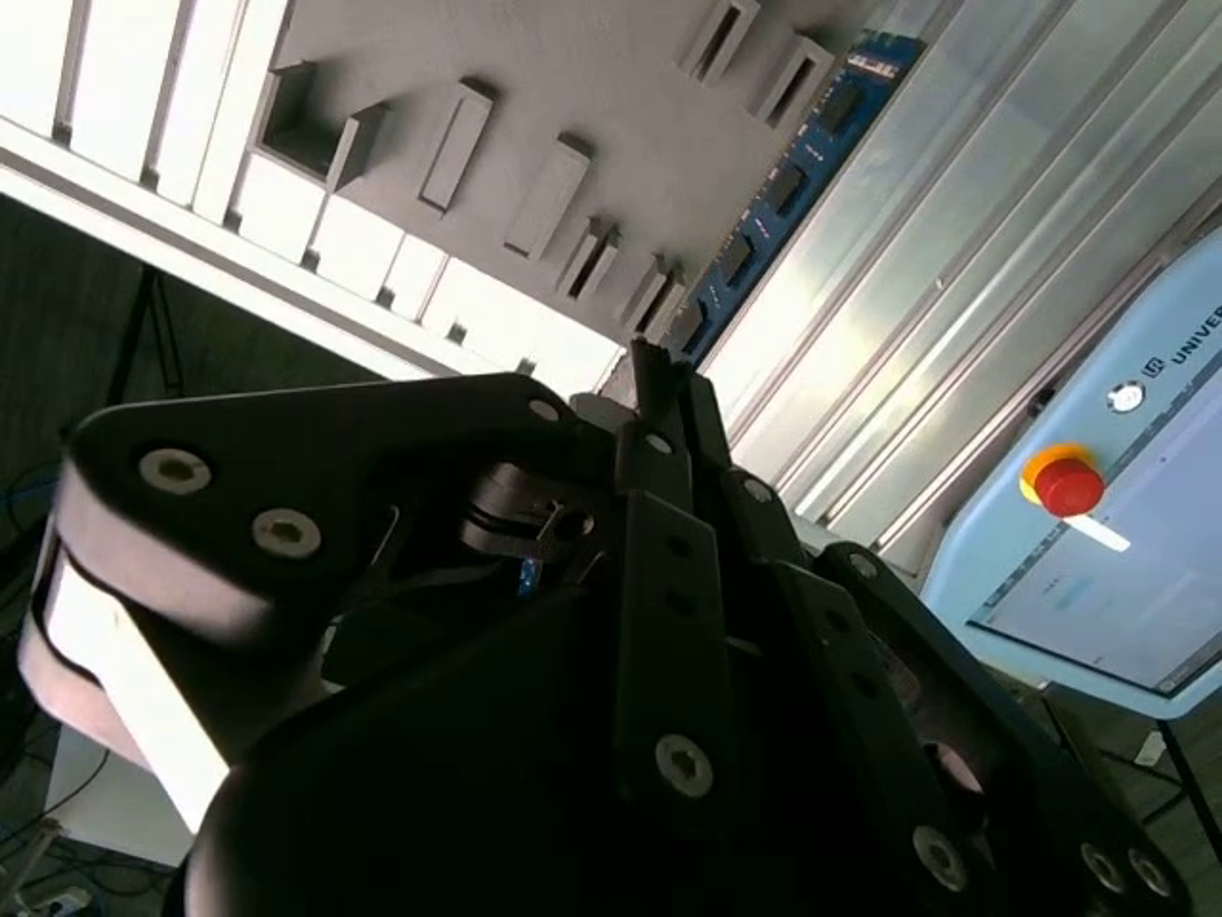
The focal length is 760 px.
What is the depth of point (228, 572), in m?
0.067
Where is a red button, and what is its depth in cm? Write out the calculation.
Position in the image: (1066, 486)
Edges: (1047, 466), (1090, 509)
Size in the image = sqrt((1090 - 1047)**2 + (509 - 466)**2) = 61 px
Real size ~ 2.9 cm
Depth = focal length * real size / size in the image = 760 * 2.9 / 61 = 36.1 cm
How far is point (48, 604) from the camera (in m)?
0.081
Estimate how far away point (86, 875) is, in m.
1.994
